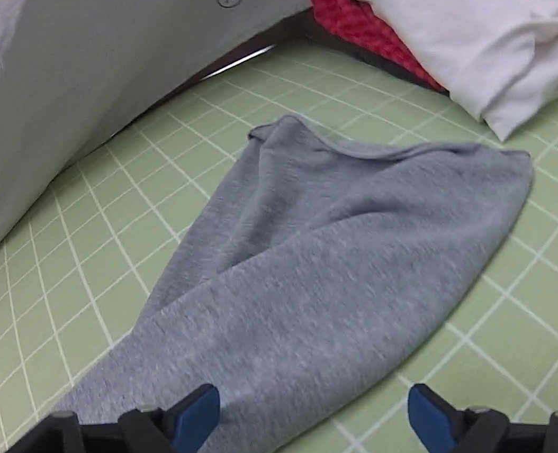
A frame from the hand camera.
### Distance of the point at [141, 174] from the lens? Round it.
35 cm.

### Distance of the white pillow @ [457, 5] from the lens? Round it.
28 cm.

### Distance of the point at [307, 28] from the lens? Round it.
44 cm.

### Distance of the point at [255, 435] from the lens? Round it.
16 cm.

